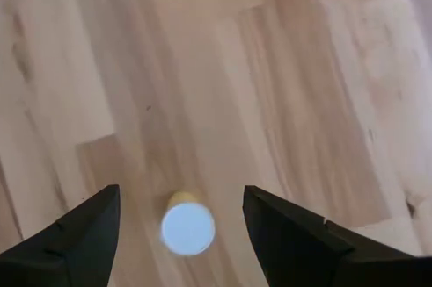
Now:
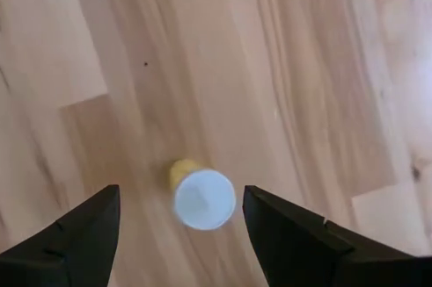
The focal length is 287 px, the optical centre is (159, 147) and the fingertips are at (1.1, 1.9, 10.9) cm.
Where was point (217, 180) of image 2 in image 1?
[198, 211]
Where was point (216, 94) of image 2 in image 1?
[211, 135]
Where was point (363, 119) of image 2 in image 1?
[353, 157]
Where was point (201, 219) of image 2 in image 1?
[185, 245]
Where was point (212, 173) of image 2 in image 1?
[196, 205]
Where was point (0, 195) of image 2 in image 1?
[22, 219]
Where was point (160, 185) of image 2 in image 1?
[157, 216]
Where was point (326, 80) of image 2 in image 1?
[314, 119]
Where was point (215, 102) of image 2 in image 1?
[209, 142]
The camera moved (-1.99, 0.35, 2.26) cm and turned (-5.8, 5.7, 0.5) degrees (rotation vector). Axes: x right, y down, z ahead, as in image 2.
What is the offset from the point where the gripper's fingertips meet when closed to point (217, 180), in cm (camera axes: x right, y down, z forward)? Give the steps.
In image 1: (198, 211)
Lens distortion: small
Corrected for the turn = (198, 211) rotated by (5.8, -5.7, -0.5) degrees = (169, 180)
Parallax in x = 169 − 217 = -48 px
Pixels from centre = 169 − 159 = 10 px
Depth = (focal length × move right − pixels from centre × move ahead) ÷ parallax = (287 × (-1.99) − 10 × 2.26) ÷ (-48) = (-571.13 − 22.6) ÷ (-48) = -593.73 ÷ (-48) = 12.4 cm
Right of the camera = (x − centre x) × depth ÷ focal length = (217 − 159) × 12.4 ÷ 287 = 2.5 cm
Down from the camera = (y − centre y) × depth ÷ focal length = (180 − 147) × 12.4 ÷ 287 = 1.4 cm
Offset = (right, down, depth) − fingertips = (2.5, 1.4, 12.4) − (1.1, 1.9, 10.9) = (1.4, -0.5, 1.5) cm
Would closing now pinch that exact spot? no
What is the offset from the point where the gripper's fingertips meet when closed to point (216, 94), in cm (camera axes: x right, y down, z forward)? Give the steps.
In image 1: (211, 135)
Lens distortion: small
Corrected for the turn = (211, 135) rotated by (5.8, -5.7, -0.5) degrees = (182, 106)
Parallax in x = 182 − 216 = -34 px
Pixels from centre = 182 − 159 = 23 px
Depth = (focal length × move right − pixels from centre × move ahead) ÷ parallax = (287 × (-1.99) − 23 × 2.26) ÷ (-34) = (-571.13 − 51.98) ÷ (-34) = -623.11 ÷ (-34) = 18.3 cm
Right of the camera = (x − centre x) × depth ÷ focal length = (216 − 159) × 18.3 ÷ 287 = 3.6 cm
Down from the camera = (y − centre y) × depth ÷ focal length = (94 − 147) × 18.3 ÷ 287 = -3.4 cm
Offset = (right, down, depth) − fingertips = (3.6, -3.4, 18.3) − (1.1, 1.9, 10.9) = (2.5, -5.3, 7.4) cm
Would closing now pinch that exact spot? no
